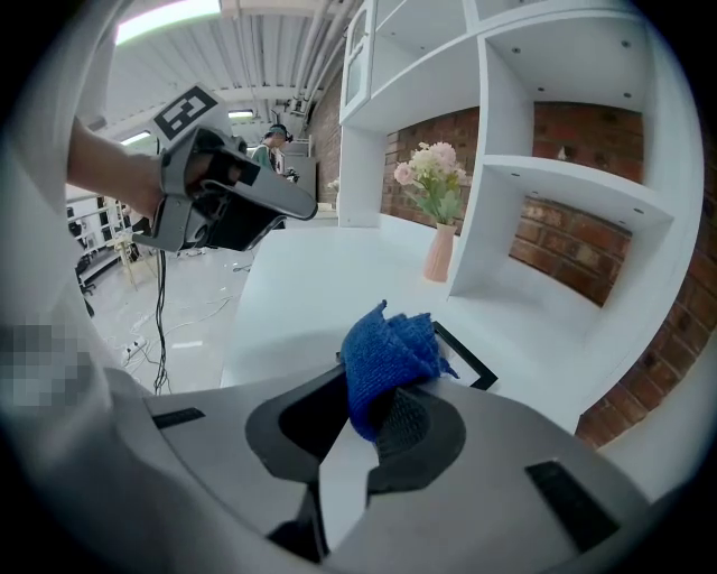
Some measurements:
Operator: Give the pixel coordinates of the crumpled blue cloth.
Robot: [385, 353]
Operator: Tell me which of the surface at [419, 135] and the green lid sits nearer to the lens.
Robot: This image doesn't seem to have a green lid in it.
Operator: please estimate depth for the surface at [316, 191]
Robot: Around 108.1 inches.
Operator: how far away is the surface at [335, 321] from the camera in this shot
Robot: About 9.9 inches from the camera.
